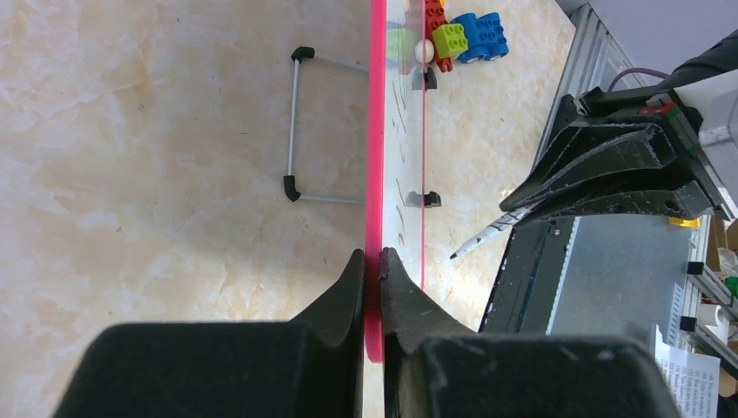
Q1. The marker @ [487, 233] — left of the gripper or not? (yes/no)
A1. no

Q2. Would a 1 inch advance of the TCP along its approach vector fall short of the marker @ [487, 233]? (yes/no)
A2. yes

